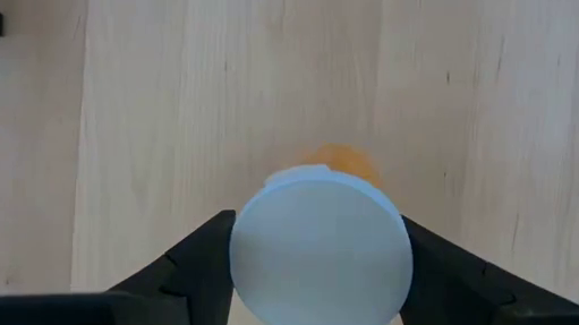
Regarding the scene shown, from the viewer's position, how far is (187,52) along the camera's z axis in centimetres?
17.4

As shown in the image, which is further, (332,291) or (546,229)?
(546,229)

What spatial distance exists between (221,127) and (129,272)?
0.084 meters

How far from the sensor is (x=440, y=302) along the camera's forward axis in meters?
0.072

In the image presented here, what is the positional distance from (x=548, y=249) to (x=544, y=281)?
0.016 metres

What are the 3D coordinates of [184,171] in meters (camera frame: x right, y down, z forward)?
(-0.051, 0.004, 0.176)

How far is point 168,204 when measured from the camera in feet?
0.578

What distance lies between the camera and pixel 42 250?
0.177 metres

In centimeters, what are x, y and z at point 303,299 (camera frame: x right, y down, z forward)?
(0.3, 3.4, 8.9)

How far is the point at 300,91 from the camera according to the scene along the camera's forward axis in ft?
0.575

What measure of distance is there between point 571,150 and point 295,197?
0.162m

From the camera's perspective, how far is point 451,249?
80 millimetres

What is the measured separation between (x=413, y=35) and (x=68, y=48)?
0.165m

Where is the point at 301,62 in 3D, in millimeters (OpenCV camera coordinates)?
(6, -47, 175)

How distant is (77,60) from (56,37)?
1.5 cm

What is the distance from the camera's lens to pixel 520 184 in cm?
17.6

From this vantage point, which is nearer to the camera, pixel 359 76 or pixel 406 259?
pixel 406 259

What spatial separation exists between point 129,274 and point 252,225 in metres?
0.121

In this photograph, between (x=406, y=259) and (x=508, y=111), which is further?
(x=508, y=111)

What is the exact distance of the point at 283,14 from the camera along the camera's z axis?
0.174 metres

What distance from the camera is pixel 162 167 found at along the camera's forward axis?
17.6cm
